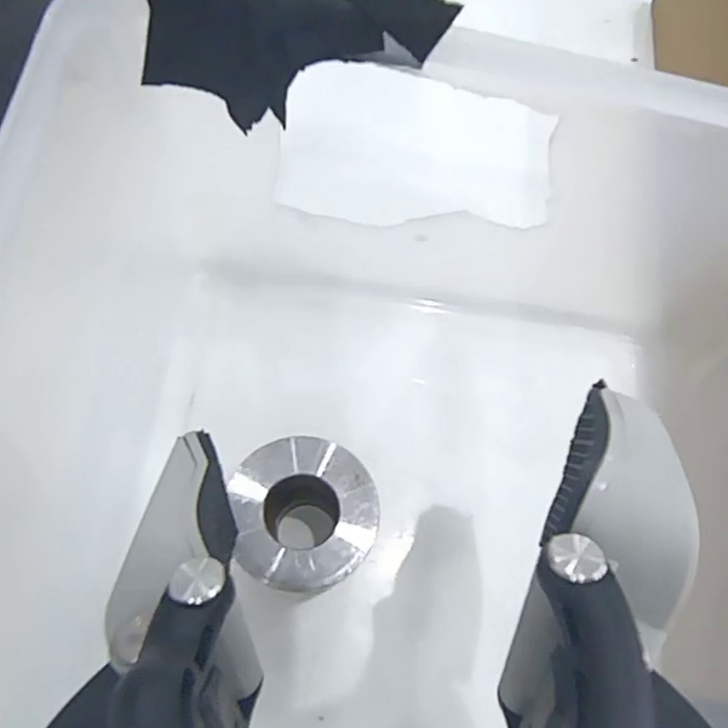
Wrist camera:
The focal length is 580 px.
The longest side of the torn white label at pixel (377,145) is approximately 7.0 cm.
